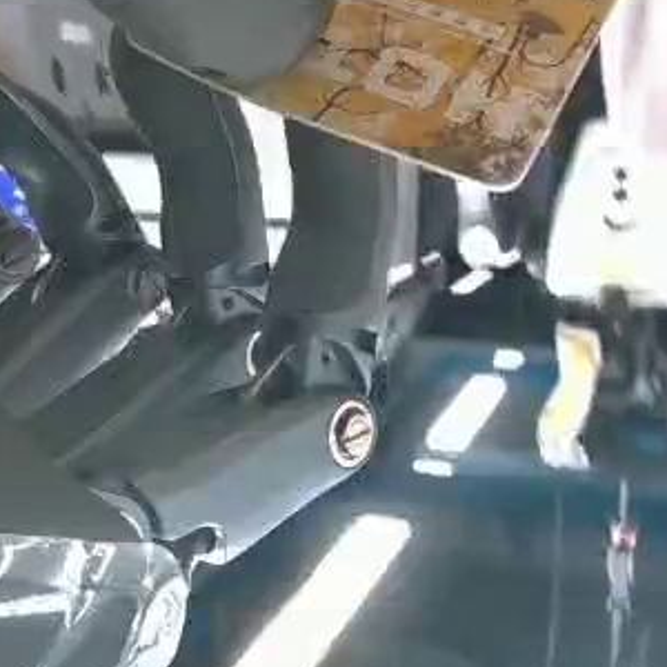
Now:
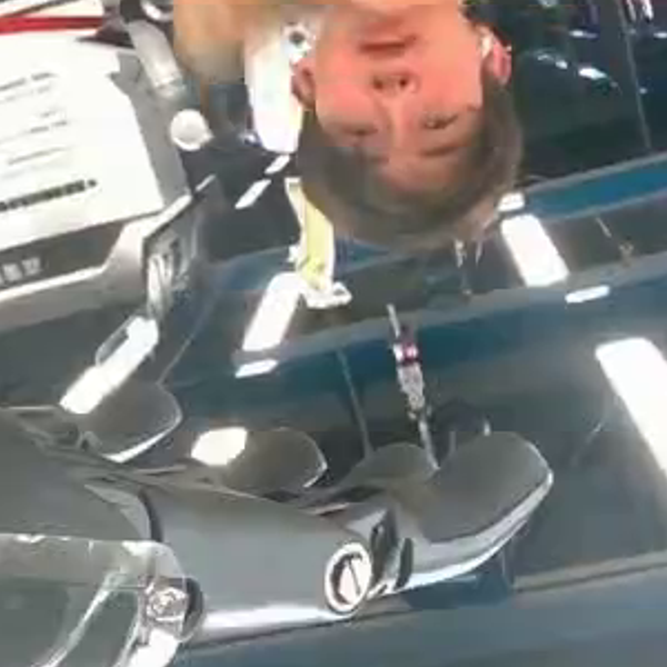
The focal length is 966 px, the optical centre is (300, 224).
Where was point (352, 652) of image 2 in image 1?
out of view
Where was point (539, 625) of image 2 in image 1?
out of view
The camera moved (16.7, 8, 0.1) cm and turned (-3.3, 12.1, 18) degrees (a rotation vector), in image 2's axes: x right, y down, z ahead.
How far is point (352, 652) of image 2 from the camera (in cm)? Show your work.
In image 1: out of view, so can't triangulate
Depth by eye ≈ 234.9 cm
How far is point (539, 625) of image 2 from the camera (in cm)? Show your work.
In image 1: out of view, so can't triangulate
Depth by eye ≈ 228.1 cm
